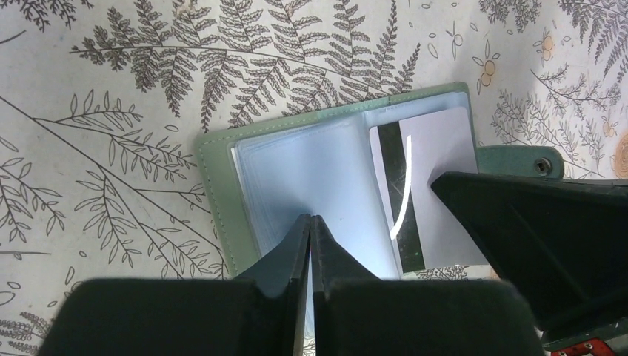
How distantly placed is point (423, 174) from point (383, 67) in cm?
6.1

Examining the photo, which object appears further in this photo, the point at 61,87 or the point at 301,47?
the point at 301,47

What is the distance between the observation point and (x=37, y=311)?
118 mm

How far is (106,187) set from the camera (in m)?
0.122

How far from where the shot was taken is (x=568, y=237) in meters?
0.134

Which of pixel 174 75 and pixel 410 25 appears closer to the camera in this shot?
pixel 174 75

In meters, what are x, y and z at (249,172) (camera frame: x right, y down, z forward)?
(-0.030, -0.004, 0.144)

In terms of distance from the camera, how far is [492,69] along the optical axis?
200mm

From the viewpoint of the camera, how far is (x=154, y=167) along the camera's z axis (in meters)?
0.128

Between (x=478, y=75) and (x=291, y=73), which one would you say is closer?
(x=291, y=73)

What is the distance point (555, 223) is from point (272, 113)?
13.3 centimetres

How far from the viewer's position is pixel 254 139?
14.3 cm

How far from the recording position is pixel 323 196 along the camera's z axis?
6.25 inches

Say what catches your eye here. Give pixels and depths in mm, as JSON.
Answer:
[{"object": "sage-green card holder", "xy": [215, 194], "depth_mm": 139}]

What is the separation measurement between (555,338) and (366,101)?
0.132 metres

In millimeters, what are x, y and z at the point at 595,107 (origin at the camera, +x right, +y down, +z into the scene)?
(225, -59, 253)

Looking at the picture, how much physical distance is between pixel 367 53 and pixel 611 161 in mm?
261

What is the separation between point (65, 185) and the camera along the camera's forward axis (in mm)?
116
